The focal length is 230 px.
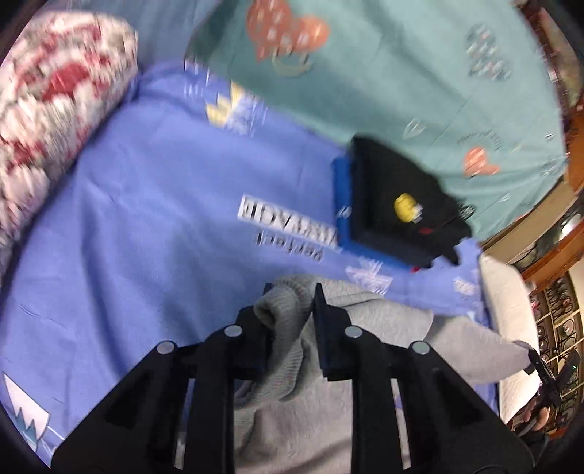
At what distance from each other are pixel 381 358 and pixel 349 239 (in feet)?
0.933

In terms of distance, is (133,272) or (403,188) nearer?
(133,272)

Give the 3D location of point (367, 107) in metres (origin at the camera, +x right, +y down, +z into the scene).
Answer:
(0.153, -0.253, 0.386)

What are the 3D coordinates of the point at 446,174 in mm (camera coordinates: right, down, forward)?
(414, -156, 483)

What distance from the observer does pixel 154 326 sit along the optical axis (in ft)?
0.606

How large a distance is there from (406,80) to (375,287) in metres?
0.403

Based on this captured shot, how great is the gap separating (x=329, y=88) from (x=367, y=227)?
0.908 ft

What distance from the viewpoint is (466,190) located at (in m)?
0.537

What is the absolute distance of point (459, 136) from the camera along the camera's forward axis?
40.0 centimetres

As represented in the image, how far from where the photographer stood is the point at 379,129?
423 millimetres

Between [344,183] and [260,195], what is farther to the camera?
[344,183]

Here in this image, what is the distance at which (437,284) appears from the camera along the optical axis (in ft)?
1.509

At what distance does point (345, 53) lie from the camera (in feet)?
0.990

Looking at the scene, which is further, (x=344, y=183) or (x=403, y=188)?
(x=344, y=183)

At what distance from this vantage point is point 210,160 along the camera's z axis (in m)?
0.299

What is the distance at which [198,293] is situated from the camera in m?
0.225

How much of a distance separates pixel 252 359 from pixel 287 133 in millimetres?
411
